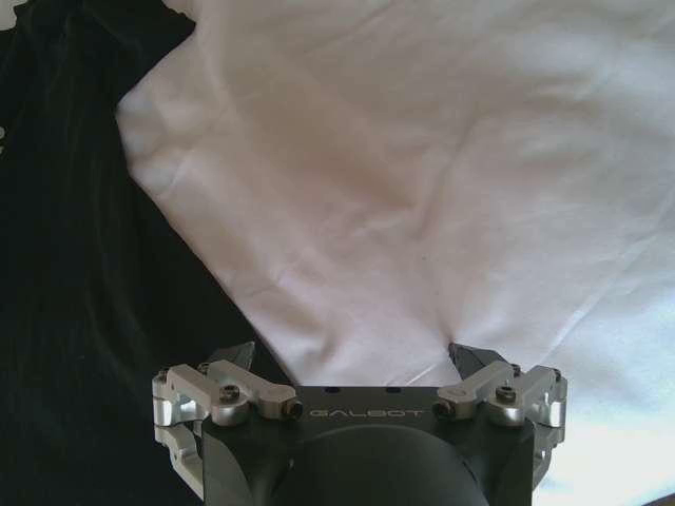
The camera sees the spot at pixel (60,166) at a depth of 35.3 cm.
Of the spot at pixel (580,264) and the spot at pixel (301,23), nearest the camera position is the spot at pixel (580,264).
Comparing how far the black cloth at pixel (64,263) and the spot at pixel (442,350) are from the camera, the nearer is the spot at pixel (442,350).
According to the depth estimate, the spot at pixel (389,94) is 26.3 cm from the camera.
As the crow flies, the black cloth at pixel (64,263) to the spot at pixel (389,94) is 26.9 cm.
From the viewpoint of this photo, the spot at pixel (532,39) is 24.5 cm away.
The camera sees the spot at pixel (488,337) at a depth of 21.0 cm.
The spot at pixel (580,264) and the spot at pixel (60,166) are 39.8 cm apart.
